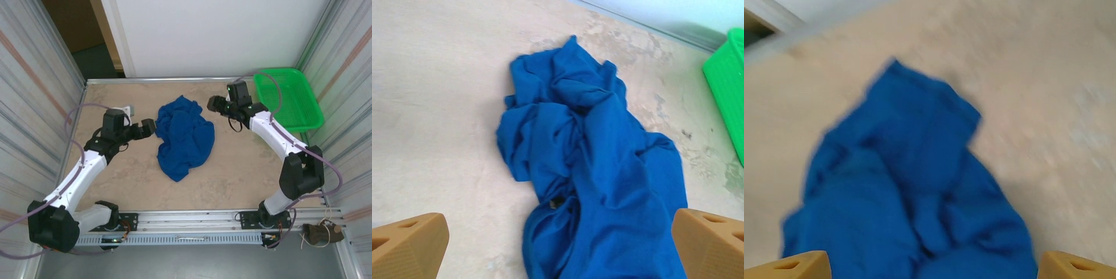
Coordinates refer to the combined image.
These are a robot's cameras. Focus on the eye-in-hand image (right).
- How far is the t-shirt located at 911,227 from my fingertips?
A. 0.103 m
B. 0.179 m
- B
